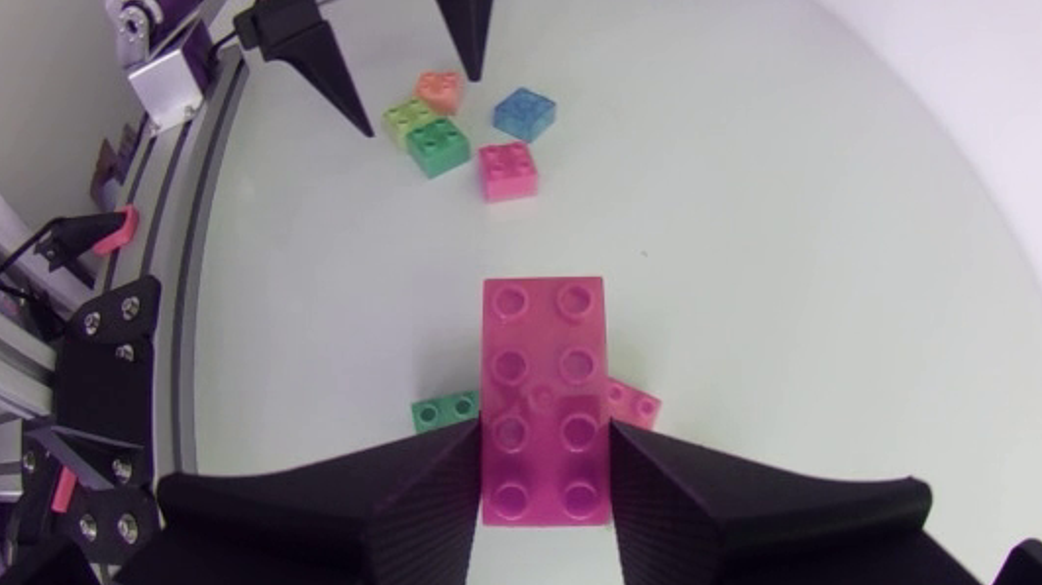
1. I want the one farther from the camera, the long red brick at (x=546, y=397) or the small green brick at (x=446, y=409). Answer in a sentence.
The small green brick is deeper.
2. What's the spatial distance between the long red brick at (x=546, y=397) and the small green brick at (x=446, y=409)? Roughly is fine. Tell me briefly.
4 in
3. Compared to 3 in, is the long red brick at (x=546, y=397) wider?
no
